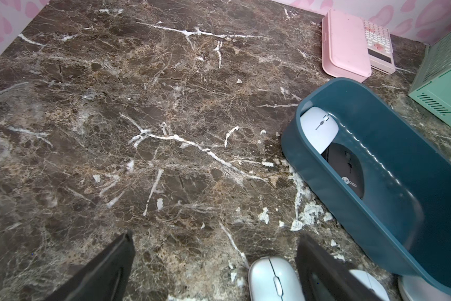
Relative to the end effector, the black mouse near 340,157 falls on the right.
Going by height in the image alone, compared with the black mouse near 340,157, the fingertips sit lower.
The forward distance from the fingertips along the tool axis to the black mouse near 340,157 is 156 mm.
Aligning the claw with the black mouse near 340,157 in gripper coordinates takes 184 mm right and 44 mm down.
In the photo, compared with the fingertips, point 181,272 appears lower.
